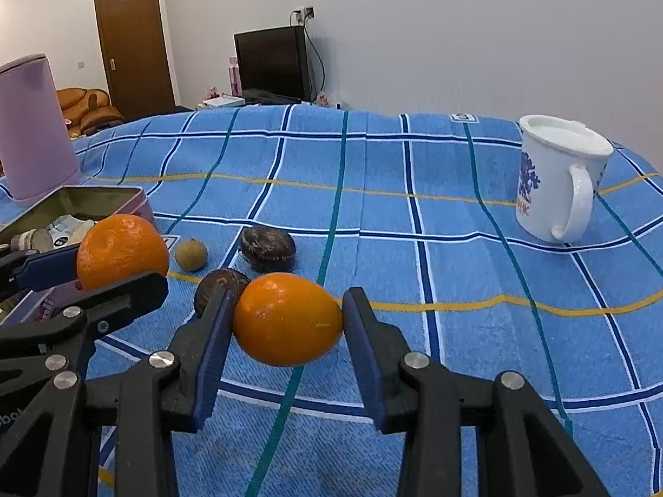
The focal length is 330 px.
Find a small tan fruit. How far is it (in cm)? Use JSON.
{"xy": [191, 254], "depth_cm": 25.0}
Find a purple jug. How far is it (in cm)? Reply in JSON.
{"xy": [30, 130], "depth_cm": 38.0}
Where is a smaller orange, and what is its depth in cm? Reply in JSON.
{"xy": [289, 318], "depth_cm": 10.7}
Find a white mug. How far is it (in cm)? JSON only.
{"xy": [558, 178], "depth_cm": 20.1}
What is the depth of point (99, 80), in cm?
356.8
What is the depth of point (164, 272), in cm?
14.3
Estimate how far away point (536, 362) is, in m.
0.132
